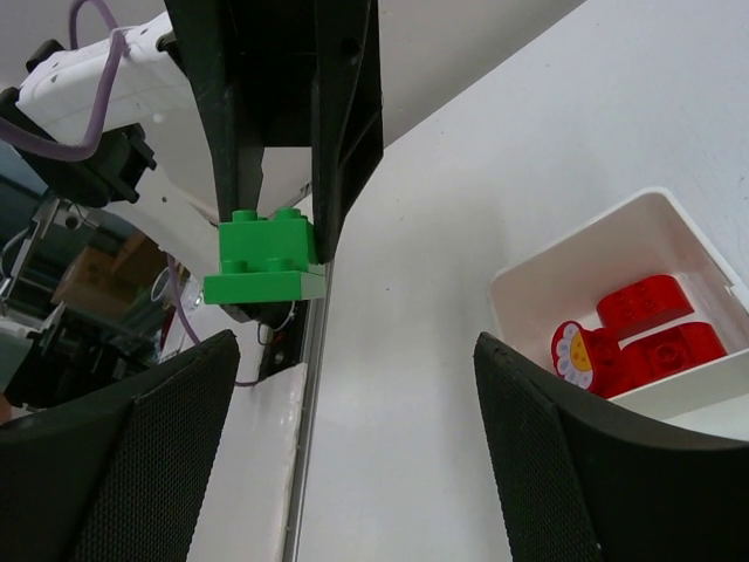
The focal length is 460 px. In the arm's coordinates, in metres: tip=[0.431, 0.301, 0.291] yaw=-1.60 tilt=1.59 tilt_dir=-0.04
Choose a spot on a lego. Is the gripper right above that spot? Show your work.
Lego: pixel (268, 258)
Spot straight below the gripper: (634, 510)
Gap right in the image ≈ -0.017 m
Gap up in the image ≈ 0.027 m
Image right, in the arm's axes = (cos(yaw), sin(yaw)) = (cos(-1.60), sin(-1.60)) = (-0.029, -1.000)
Image up, in the arm's axes = (-sin(yaw), cos(yaw)) = (1.000, -0.029)
Move = gap right × image right + gap up × image up = -0.017 × (-0.029, -1.000) + 0.027 × (1.000, -0.029) = (0.027, 0.016) m
New position = tip + move = (0.431, 0.301) + (0.027, 0.016) = (0.458, 0.317) m
Distance to move = √(0.027² + 0.016²) = 0.031 m
Lined up (within 0.02 m)? 0.031 ≥ 0.02, so no
